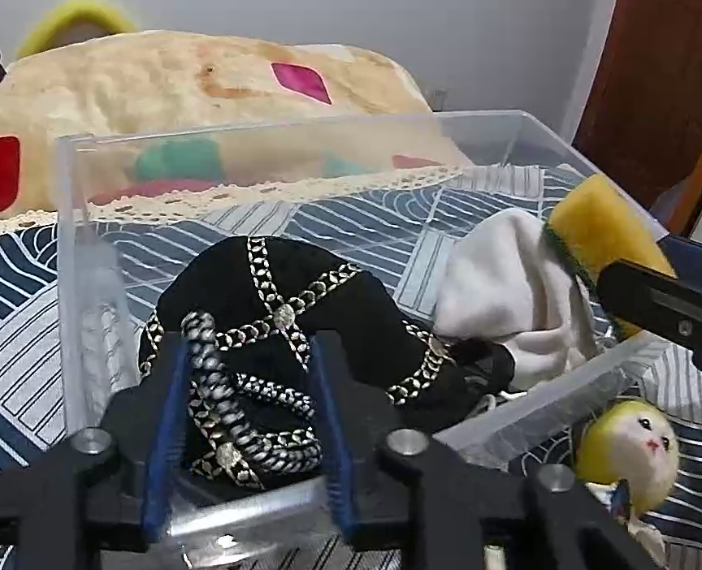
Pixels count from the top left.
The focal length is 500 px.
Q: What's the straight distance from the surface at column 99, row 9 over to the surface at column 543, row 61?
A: Approx. 1.797m.
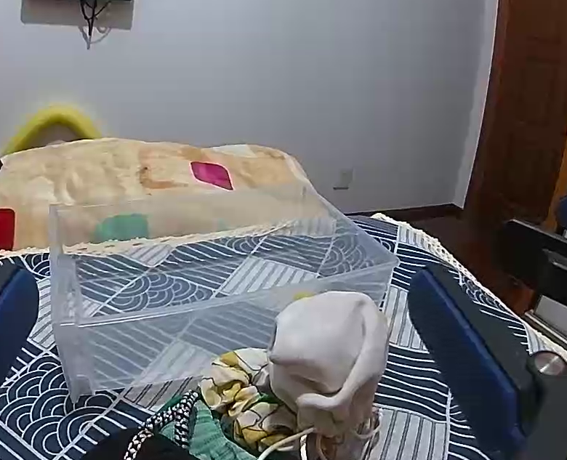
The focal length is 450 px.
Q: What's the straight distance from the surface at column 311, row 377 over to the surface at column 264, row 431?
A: Approx. 0.048m.
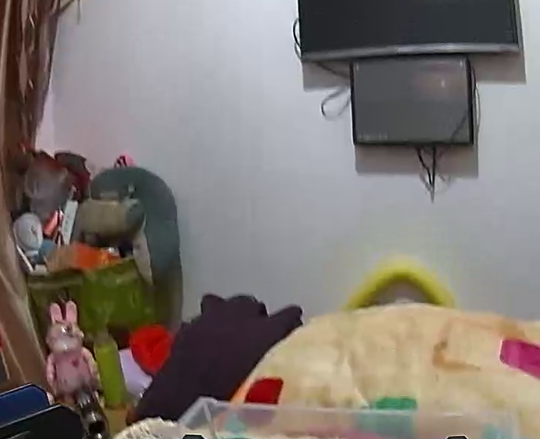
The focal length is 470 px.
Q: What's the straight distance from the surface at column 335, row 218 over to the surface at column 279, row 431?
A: Approx. 1.358m.
